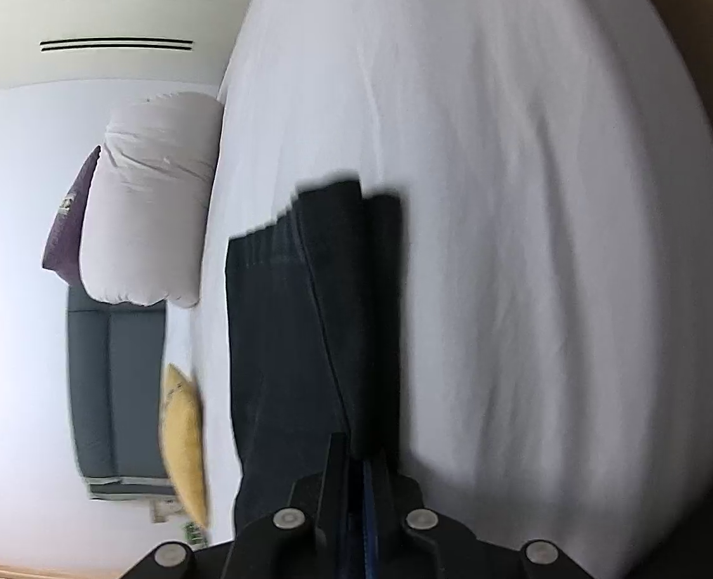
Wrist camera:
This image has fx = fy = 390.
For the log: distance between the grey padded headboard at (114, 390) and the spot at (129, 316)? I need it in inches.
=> 14.0 in
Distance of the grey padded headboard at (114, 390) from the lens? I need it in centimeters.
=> 152.5 cm
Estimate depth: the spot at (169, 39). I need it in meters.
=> 1.524 m
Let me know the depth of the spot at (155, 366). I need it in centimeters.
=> 162.0 cm
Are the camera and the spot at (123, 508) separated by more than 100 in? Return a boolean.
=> false
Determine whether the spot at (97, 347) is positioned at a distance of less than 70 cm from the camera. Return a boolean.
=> false
